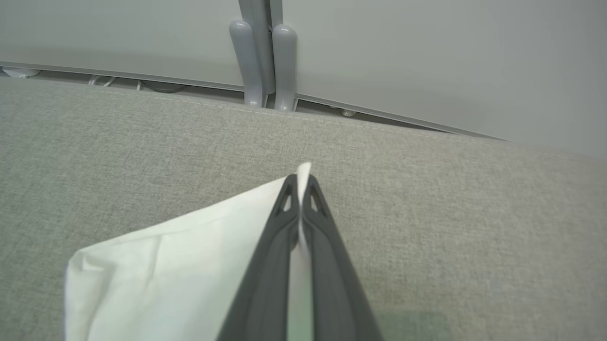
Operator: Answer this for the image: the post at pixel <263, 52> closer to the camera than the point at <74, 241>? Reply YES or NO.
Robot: NO
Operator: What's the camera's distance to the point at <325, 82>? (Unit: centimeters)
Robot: 44.4 centimeters
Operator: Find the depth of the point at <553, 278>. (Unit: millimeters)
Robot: 138 millimeters
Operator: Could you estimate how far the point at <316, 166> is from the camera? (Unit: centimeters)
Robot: 15.9 centimeters
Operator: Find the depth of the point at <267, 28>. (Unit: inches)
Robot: 14.1 inches
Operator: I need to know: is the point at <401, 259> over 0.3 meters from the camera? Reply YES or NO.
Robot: NO
